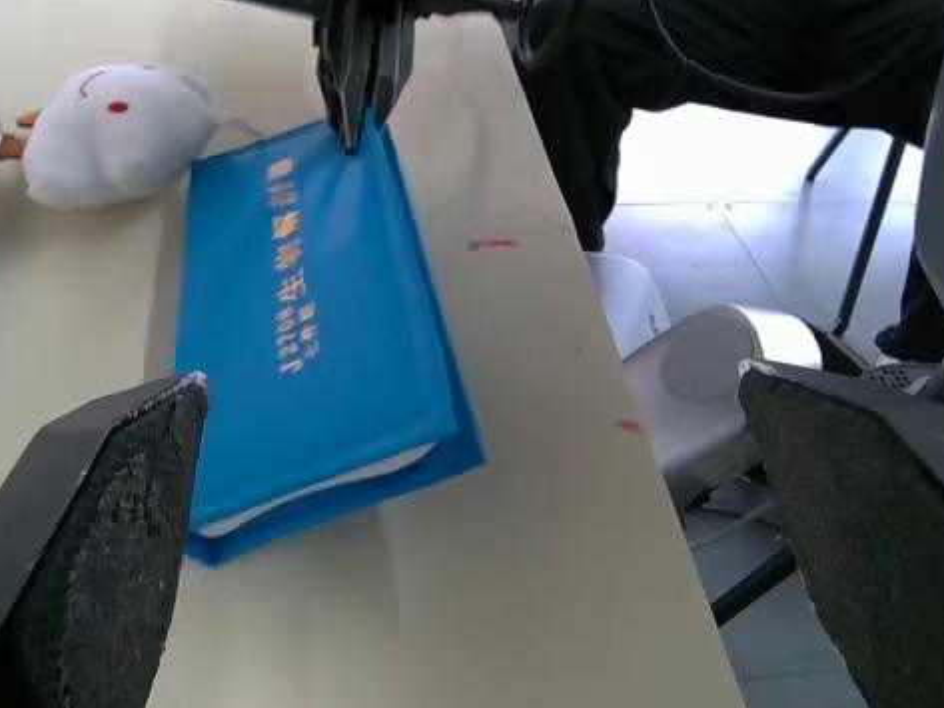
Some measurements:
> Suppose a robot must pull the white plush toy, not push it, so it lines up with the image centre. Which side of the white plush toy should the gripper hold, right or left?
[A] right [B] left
A
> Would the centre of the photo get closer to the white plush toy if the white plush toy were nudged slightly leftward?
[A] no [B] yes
A
